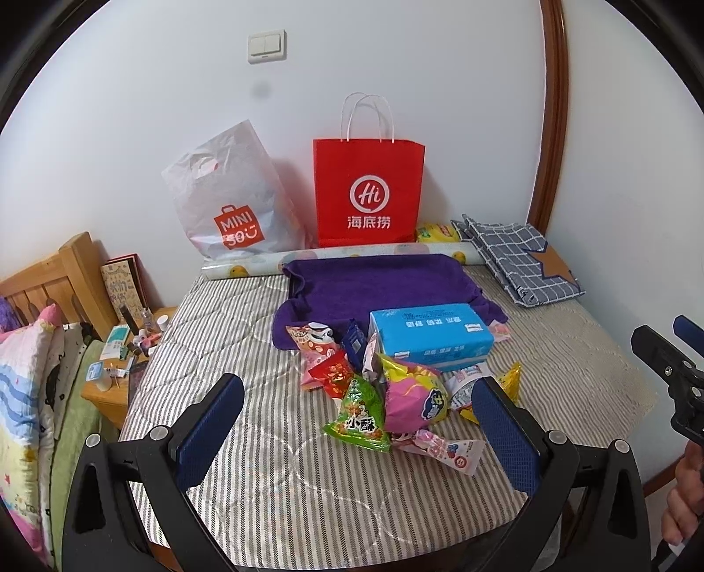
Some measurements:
### Is the purple towel at (379,282) farther from the camera than the striped mattress at (264,480), or is it the other way around? Return JSON.
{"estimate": "purple towel"}

### Which object has the greater depth, the red packet at (335,374) or the green packet at (359,418)? Return JSON.
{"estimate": "red packet"}

### depth of the rolled mat at (299,254)
(in meters) Return JSON.
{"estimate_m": 0.539}

### Depth-wise, the blue tissue box at (429,337) or the white plastic bag at (229,198): which comes first? Return JSON.
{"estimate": "blue tissue box"}

### Report the point-to-point distance between the blue tissue box at (429,337) and the red paper bag at (370,194). (in meters) Return JSON.
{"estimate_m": 0.357}

### Do you think the red paper bag at (370,194) or the spot at (223,512) is closer to the camera? Return JSON.
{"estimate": "spot at (223,512)"}

